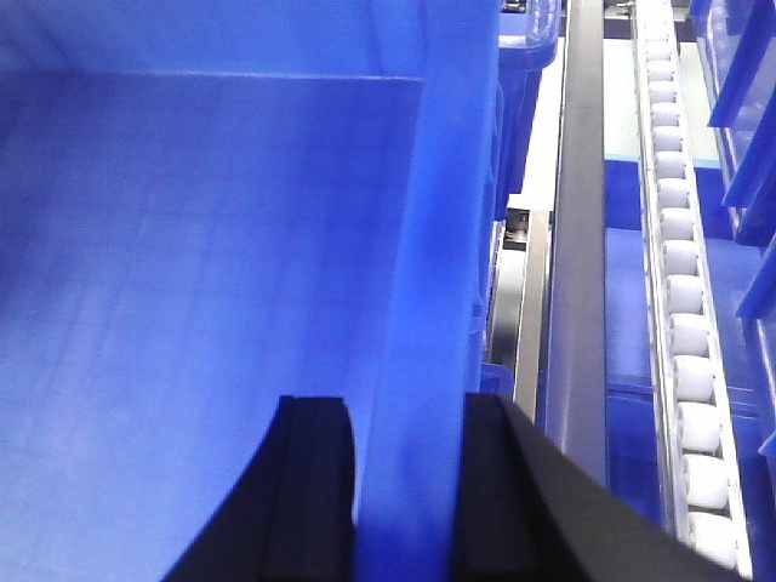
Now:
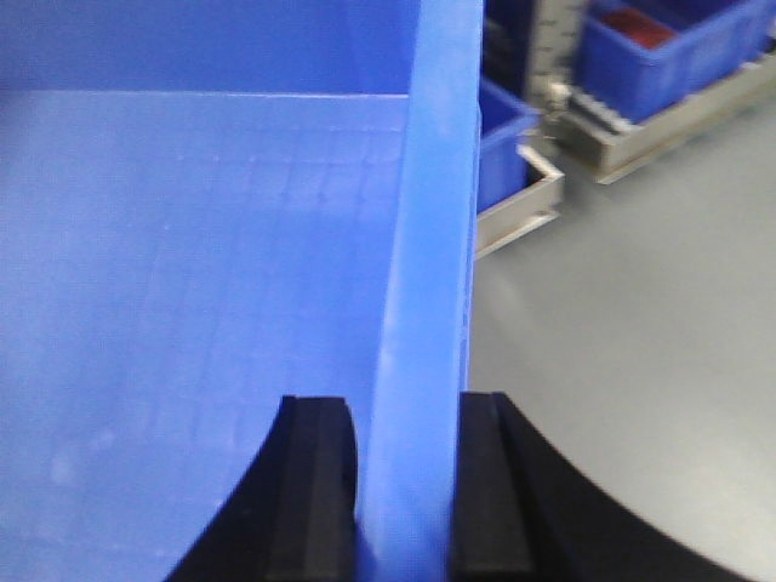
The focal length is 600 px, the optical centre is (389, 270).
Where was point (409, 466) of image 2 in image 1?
[427, 385]
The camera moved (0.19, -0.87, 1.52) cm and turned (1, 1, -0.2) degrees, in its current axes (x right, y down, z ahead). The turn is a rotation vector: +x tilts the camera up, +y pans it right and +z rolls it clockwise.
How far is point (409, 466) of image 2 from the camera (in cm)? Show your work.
Same point in image 1: (427, 385)
Lens distortion: small
Corrected for the turn = (427, 385) rotated by (-1, -1, 0.2) degrees = (416, 396)
Shift in y = 396 - 466 = -70 px
Pixels from centre = 396 - 270 = 126 px
Depth = (focal length × move down - pixels from centre × move ahead) / shift = (600 × (-0.87) - 126 × 1.52) / (-70) = (-522 - 191.52) / (-70) = -713.52 / (-70) = 10.2 cm
